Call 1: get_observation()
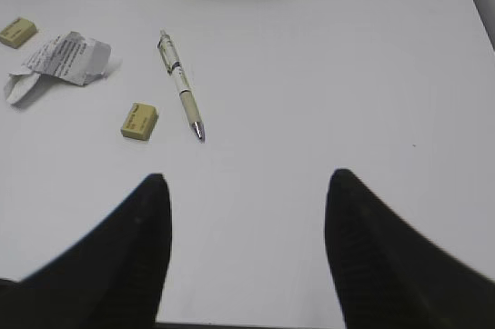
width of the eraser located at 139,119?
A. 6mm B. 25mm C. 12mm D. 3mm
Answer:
B
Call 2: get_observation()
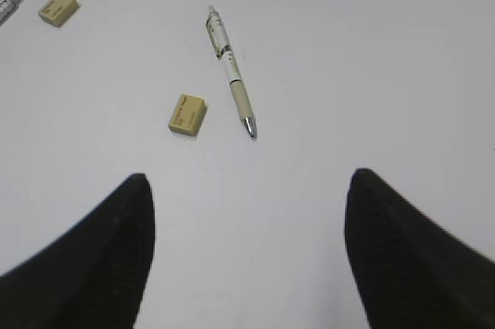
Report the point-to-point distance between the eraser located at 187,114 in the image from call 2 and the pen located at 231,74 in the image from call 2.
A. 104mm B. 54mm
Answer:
B
